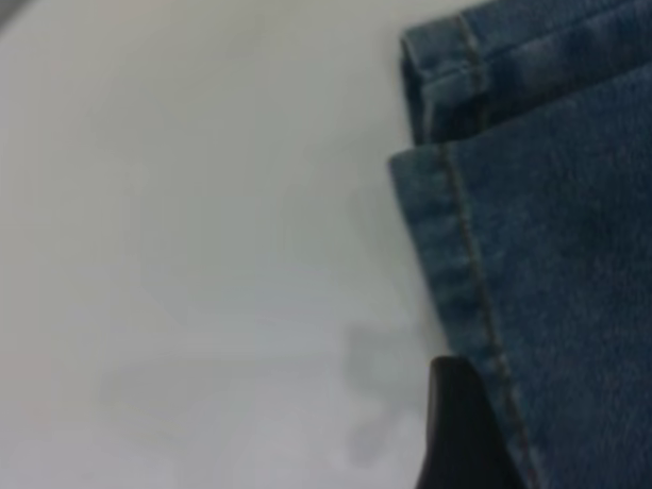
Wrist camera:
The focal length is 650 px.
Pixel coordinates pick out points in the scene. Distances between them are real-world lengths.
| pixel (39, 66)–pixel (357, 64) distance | 0.108 m |
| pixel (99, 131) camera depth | 0.208 m |
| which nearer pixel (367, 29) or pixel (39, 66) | pixel (367, 29) |
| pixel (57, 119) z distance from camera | 0.213 m |
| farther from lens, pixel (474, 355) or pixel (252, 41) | pixel (252, 41) |
